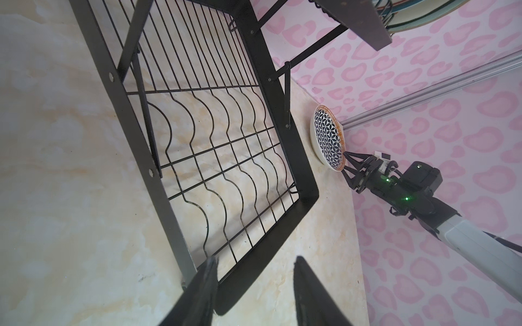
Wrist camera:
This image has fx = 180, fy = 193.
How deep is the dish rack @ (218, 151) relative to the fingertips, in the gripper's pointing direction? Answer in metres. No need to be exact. approx. 0.21 m
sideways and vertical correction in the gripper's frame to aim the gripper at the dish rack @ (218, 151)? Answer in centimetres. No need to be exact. 6 cm left, then 3 cm down
